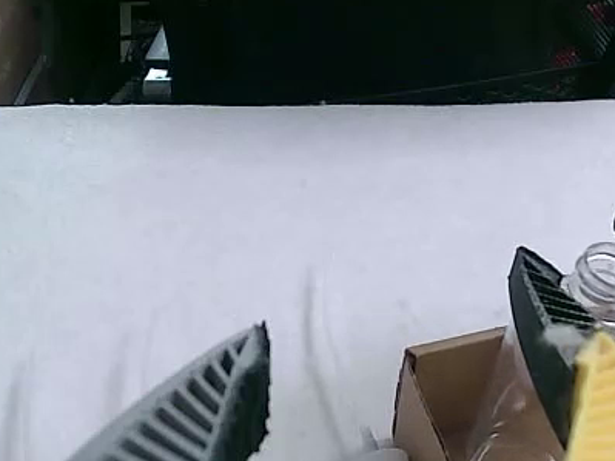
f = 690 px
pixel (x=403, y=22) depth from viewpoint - 57.7cm
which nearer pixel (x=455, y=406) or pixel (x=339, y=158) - Pixel (x=455, y=406)
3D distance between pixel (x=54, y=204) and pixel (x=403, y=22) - 32.5cm
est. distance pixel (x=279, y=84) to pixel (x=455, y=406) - 42.6cm
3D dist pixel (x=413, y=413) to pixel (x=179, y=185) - 23.0cm
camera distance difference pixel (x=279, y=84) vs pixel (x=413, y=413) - 39.1cm
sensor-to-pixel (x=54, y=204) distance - 40.8cm
